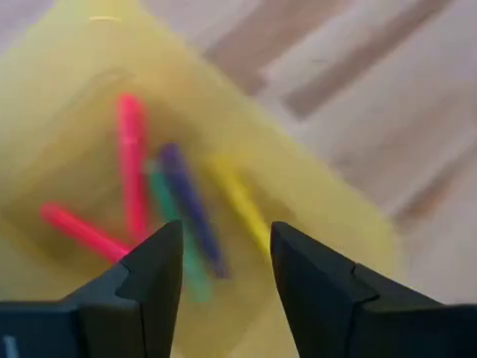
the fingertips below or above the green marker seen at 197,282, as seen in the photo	Above.
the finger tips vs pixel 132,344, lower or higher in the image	Higher.
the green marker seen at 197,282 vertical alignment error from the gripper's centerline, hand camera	Down by 70 millimeters.
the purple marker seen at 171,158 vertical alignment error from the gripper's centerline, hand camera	Up by 2 millimeters.
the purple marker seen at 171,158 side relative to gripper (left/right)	Left.
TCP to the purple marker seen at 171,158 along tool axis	92 millimeters.
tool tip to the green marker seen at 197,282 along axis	68 millimeters.
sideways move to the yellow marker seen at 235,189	Right by 9 millimeters.
